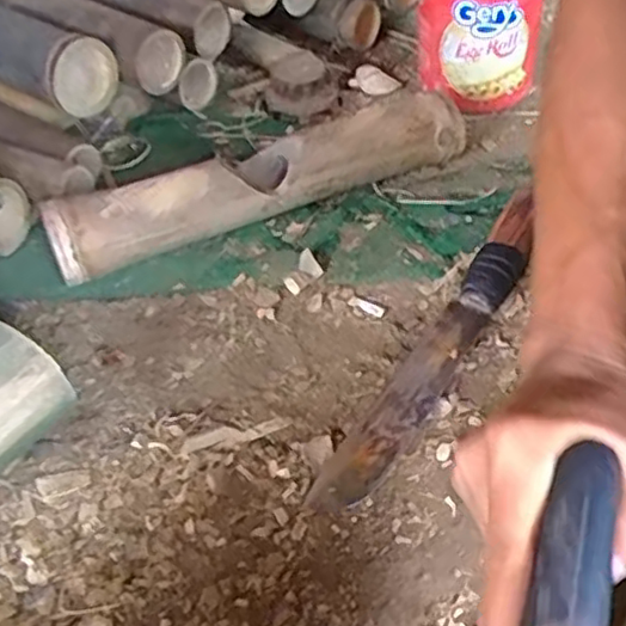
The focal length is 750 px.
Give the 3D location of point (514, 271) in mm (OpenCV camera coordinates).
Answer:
(166, -34, 612)

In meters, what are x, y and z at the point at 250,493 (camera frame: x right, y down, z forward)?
(-0.041, 0.121, 0.498)

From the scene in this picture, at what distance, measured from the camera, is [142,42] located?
29.70 inches

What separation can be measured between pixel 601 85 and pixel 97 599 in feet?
1.33

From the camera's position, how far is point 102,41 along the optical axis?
0.75 metres

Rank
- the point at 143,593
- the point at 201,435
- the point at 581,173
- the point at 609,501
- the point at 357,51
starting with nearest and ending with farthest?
1. the point at 609,501
2. the point at 581,173
3. the point at 143,593
4. the point at 201,435
5. the point at 357,51

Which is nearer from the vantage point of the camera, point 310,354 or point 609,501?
point 609,501

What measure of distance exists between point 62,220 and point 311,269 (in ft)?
0.66

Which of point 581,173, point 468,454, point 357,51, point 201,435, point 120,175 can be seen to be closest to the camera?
point 468,454

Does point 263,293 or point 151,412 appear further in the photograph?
point 263,293

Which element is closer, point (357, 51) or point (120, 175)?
point (120, 175)

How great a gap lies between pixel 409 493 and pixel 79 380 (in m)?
0.27

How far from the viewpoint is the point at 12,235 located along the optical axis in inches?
26.82

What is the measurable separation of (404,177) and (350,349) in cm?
23.2

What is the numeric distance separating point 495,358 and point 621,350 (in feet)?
0.82

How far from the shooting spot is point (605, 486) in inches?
10.75

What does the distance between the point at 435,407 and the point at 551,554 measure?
0.905ft

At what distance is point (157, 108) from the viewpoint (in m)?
0.86

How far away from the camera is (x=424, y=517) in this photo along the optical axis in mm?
477

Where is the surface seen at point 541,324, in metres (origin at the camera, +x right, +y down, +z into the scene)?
(0.109, 0.006, 0.351)

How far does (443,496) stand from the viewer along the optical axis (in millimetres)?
491

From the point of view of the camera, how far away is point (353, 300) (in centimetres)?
63.0

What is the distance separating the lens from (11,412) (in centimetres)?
48.2
